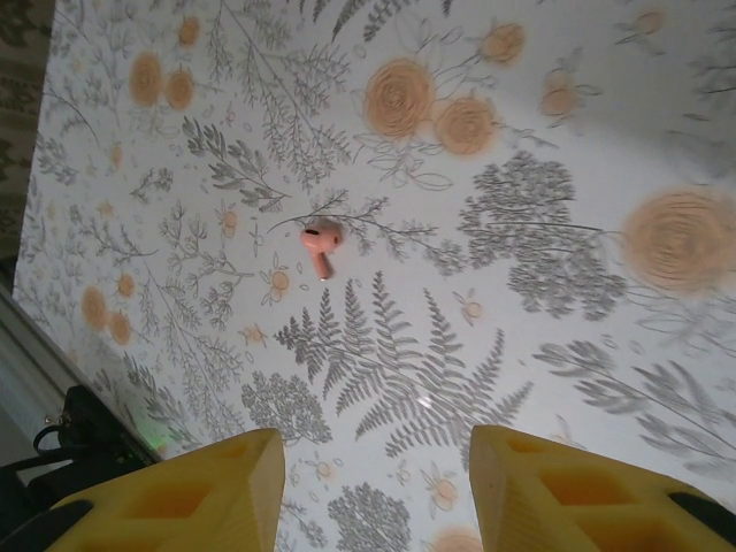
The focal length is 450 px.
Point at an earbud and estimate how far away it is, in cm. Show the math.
Location: (323, 240)
Edge pixels: (312, 256), (341, 242)
Span in the image = √((341 − 312)² + (256 − 242)²) = 32 px
Real span ≈ 1.9 cm
Depth = focal length × real span / span in the image = 450 × 1.9 / 32 = 26.7 cm
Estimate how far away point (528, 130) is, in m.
0.205
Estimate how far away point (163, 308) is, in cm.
34.8
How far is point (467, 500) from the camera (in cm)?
23.5
